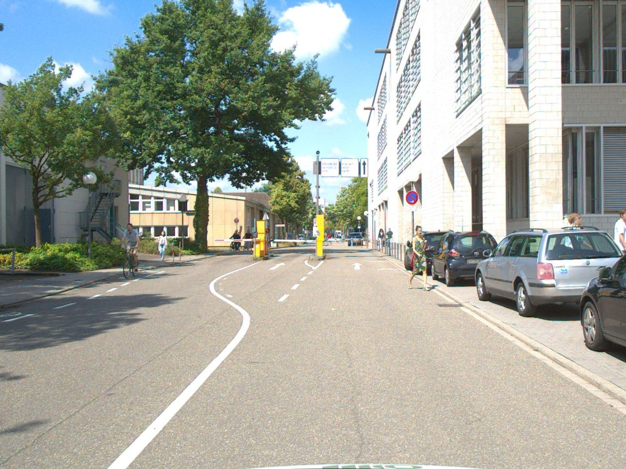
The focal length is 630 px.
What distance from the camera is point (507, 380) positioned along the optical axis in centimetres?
655

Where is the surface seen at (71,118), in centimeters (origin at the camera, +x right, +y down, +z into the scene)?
(-1003, -459, 2660)

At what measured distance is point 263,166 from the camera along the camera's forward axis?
47.2 metres

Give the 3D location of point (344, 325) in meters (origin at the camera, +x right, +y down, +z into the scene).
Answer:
(0.51, 1.43, 10.42)

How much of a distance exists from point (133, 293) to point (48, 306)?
283cm

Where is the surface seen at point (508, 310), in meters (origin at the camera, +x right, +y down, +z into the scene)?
(3.75, 1.39, 11.96)

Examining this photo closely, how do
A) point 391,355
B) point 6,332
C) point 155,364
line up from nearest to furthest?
1. point 155,364
2. point 391,355
3. point 6,332

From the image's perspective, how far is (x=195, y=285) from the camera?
62.6ft

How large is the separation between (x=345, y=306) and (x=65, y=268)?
51.5 feet

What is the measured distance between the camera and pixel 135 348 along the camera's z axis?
830 cm

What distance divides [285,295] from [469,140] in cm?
1224

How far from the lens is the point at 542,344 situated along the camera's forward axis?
8.46m

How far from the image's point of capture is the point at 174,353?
26.3ft

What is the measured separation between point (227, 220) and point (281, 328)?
55.0 meters

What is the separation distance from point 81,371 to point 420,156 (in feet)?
109

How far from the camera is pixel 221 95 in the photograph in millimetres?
40865

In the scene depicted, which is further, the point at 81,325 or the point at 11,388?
the point at 81,325

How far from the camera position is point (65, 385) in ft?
21.0

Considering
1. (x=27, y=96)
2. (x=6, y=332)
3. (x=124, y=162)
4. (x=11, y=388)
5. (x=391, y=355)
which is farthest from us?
(x=124, y=162)

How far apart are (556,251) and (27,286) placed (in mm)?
15006

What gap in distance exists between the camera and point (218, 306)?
42.8ft

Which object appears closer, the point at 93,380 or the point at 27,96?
the point at 93,380

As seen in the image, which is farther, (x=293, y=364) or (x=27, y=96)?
(x=27, y=96)
